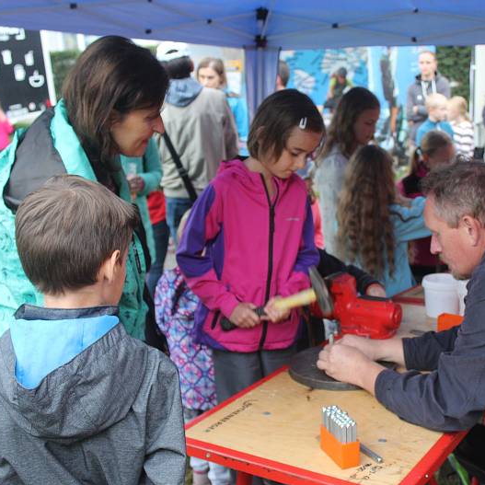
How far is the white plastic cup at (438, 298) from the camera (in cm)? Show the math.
Edges: (435, 273), (435, 318)
Real size ≈ 18.9 cm
Apparent size = 318 - 273 = 45 px
Focal length ≈ 680 px
Depth = focal length × real size / apparent size = 680 × 18.9 / 45 = 285.6 cm
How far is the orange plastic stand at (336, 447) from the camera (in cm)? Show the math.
Edges: (320, 442), (360, 458)
Real size ≈ 11.0 cm
Apparent size = √((360 - 320)² + (458 - 442)²) = 43 px
Depth = focal length × real size / apparent size = 680 × 11.0 / 43 = 174.0 cm
